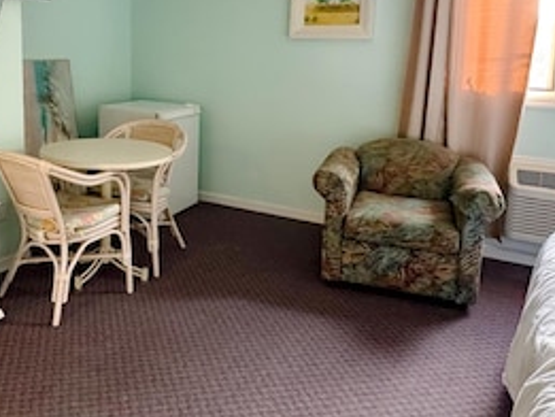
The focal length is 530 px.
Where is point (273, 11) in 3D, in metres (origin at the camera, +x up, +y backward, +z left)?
(1.53, -3.92, 0.06)

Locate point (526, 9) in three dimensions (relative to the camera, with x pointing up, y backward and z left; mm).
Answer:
(1215, -3312, -1421)

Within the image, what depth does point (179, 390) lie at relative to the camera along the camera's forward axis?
7.32 ft

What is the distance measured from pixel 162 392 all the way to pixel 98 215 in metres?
0.93

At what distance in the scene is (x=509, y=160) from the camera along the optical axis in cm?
354

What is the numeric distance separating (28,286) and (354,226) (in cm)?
185

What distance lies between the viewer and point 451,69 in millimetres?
3518

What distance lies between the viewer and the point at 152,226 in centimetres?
305

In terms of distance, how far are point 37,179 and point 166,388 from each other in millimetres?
1068

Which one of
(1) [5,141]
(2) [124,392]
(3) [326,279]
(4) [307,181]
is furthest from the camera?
(4) [307,181]

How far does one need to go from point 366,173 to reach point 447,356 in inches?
51.2

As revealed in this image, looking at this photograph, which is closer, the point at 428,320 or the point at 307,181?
the point at 428,320

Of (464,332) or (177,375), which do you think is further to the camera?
(464,332)

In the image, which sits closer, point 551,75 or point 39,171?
point 39,171

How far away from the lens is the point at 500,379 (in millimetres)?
2589

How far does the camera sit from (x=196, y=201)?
452cm

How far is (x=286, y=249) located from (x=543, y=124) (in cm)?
177

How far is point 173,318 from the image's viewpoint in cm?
273

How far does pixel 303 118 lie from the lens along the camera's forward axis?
4072 millimetres

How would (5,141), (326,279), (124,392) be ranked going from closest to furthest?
(124,392) < (5,141) < (326,279)

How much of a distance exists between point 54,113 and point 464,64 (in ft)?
9.09

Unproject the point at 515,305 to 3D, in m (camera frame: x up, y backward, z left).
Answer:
(-0.46, -3.27, -1.21)

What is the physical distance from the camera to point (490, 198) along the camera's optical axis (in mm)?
2958
